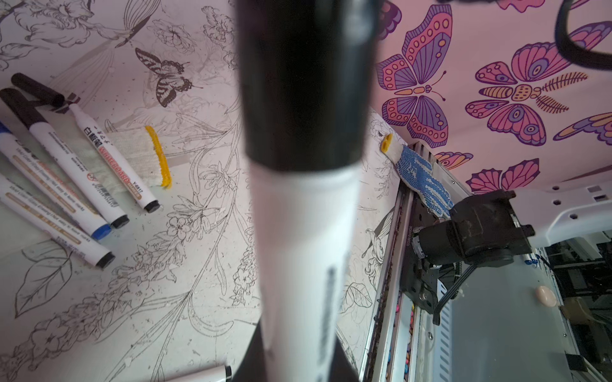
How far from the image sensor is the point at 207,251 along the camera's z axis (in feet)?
0.746

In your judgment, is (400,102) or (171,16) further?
(400,102)

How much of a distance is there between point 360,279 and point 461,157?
47.6cm

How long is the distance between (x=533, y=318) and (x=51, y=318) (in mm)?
845

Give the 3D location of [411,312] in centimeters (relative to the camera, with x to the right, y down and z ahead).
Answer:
(17.8, 18.1, 33.1)

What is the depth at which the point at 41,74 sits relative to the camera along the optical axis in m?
0.217

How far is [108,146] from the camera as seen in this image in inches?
7.94

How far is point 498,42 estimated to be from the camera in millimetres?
414

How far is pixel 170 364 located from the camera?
17.9 centimetres

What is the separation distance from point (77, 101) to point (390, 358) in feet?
1.531

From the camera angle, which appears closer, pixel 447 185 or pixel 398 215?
pixel 398 215

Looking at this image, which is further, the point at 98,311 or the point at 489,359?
the point at 489,359

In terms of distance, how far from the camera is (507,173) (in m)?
0.546

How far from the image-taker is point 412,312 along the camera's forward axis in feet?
1.092

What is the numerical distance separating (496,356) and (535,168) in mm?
413

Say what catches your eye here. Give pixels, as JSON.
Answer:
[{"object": "black pen cap", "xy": [305, 82]}]

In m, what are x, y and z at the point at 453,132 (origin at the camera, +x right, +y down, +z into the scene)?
(0.401, -0.129, 0.543)

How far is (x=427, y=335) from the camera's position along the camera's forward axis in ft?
1.073
